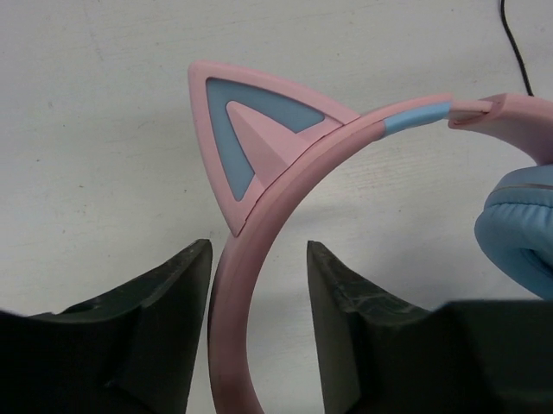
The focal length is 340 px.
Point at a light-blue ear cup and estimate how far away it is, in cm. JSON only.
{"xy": [513, 228], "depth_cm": 12.3}
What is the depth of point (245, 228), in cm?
11.5
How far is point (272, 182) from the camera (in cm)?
11.5
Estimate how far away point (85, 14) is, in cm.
31.2
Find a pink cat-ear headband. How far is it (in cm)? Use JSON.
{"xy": [273, 135], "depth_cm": 11.5}
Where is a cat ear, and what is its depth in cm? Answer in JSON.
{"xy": [257, 120], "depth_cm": 11.6}
